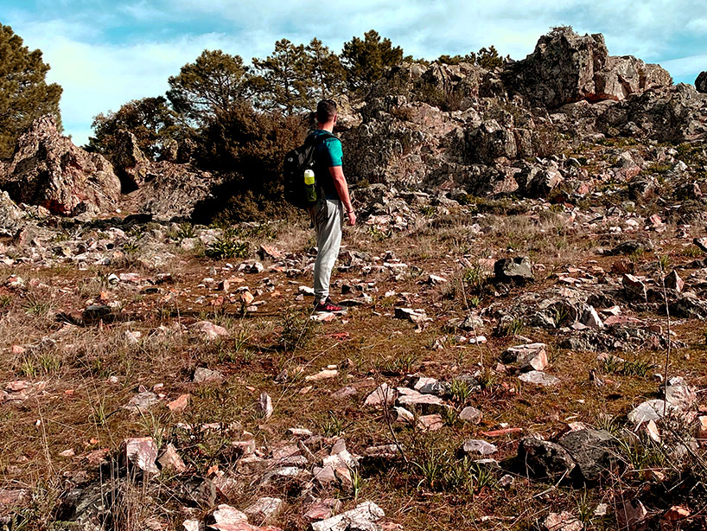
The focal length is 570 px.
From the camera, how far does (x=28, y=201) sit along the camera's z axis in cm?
1871

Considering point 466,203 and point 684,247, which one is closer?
point 684,247

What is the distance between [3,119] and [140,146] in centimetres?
968

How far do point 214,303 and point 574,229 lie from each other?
746 cm

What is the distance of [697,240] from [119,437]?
27.4ft

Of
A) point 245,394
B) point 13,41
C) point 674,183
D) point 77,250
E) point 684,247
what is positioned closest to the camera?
point 245,394

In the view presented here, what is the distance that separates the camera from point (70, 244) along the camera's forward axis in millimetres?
12100

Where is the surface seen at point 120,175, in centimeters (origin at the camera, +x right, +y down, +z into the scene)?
(-818, -327, 2135)

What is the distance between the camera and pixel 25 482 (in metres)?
3.37

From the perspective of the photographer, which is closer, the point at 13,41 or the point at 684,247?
the point at 684,247

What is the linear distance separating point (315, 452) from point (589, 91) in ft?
90.4

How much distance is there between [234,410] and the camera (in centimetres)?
410

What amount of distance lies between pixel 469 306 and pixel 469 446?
10.6ft

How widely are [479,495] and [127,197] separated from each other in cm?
1938

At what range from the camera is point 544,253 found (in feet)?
29.5

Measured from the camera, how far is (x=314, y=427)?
385 cm

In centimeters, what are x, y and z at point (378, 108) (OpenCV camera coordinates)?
(103, -612, 2199)

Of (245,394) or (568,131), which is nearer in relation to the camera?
(245,394)

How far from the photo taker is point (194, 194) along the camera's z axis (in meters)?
17.5

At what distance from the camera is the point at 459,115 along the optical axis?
21.8 m

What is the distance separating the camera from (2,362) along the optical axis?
5.23m

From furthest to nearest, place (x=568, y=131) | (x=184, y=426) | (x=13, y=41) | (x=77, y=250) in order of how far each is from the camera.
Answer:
1. (x=13, y=41)
2. (x=568, y=131)
3. (x=77, y=250)
4. (x=184, y=426)

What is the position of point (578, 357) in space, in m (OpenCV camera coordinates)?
(1.85, 0.75, 4.57)
